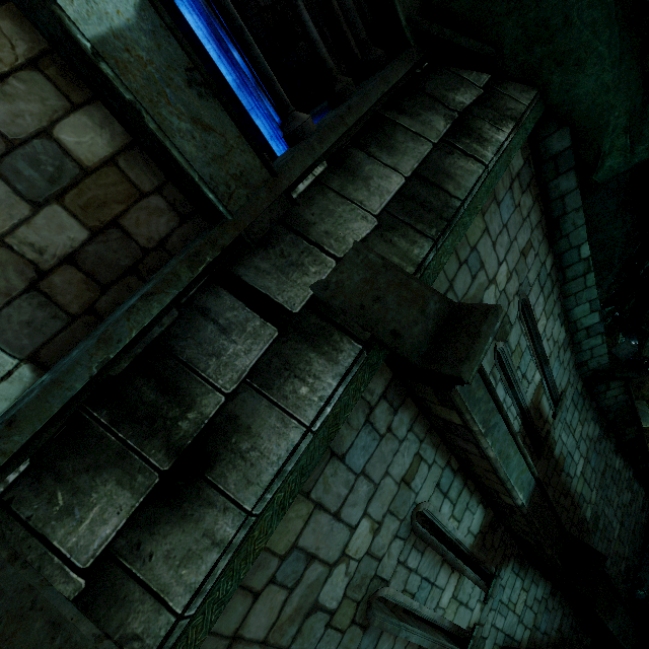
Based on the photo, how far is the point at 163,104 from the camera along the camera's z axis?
2.27 meters

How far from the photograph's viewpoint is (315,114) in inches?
210

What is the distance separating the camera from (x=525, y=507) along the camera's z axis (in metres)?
4.23

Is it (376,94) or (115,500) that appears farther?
(376,94)

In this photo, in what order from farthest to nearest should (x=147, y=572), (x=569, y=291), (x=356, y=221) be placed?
(x=569, y=291) > (x=356, y=221) > (x=147, y=572)

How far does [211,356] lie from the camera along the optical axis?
240 centimetres

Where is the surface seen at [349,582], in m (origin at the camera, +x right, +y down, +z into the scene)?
(0.24, 2.47, 3.11)

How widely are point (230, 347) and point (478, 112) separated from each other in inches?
154

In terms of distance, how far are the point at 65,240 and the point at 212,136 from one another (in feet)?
4.35

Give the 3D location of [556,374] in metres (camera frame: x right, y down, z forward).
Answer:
(4.47, 0.97, 6.27)

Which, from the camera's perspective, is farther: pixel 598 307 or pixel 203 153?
pixel 598 307

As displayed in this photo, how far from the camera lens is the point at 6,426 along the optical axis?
192 cm

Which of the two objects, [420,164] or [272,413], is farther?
[420,164]

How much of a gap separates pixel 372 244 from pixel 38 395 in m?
2.66

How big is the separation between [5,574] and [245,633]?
162 cm

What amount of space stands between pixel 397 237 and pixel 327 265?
74 cm

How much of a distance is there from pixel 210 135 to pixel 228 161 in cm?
21

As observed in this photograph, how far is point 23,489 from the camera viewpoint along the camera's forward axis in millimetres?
1982

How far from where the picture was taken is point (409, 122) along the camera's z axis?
141 inches

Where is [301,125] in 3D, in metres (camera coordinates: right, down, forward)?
(-0.24, -2.05, 3.34)

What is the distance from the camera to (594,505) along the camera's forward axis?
802cm

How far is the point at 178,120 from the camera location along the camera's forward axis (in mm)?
2340

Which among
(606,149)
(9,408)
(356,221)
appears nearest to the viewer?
(9,408)
